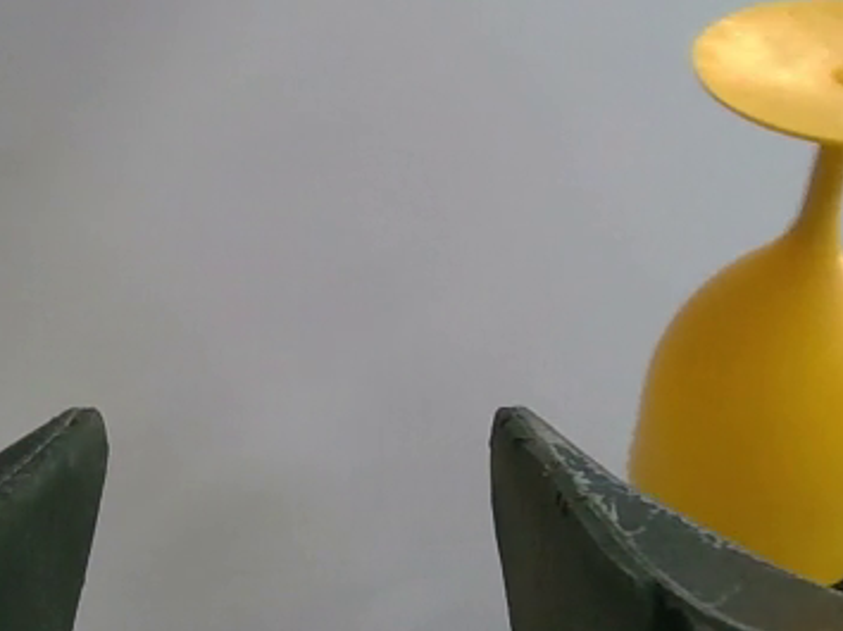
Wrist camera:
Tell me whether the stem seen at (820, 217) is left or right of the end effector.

The stem seen at (820, 217)? right.

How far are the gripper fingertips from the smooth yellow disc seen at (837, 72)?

Looks like 16.6cm.

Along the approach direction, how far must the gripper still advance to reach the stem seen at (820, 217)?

Something like 9.7cm.

